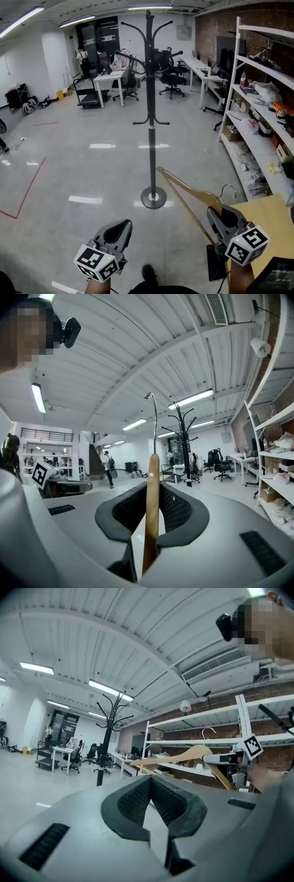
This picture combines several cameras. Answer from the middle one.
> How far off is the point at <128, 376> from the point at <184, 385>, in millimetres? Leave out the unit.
1401
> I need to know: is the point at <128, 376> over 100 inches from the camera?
No.
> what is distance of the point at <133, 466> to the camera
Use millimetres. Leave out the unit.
5534
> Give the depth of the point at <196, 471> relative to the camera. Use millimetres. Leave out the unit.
2916
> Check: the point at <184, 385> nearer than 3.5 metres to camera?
Yes.
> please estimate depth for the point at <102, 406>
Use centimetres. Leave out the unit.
224.1
